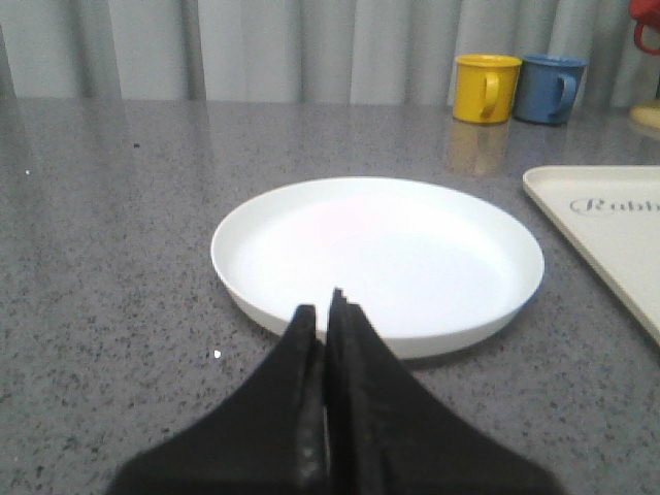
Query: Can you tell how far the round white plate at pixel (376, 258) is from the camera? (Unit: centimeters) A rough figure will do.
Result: Its depth is about 31 centimeters.
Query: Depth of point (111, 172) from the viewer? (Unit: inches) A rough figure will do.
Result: Approximately 17 inches.
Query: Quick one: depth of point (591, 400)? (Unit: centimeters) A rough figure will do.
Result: It's roughly 21 centimeters from the lens.
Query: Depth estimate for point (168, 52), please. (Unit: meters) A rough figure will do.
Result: Roughly 0.67 meters.
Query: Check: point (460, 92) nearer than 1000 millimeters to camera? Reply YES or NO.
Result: YES
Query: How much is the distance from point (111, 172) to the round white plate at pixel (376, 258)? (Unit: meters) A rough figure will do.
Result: It's about 0.26 meters.
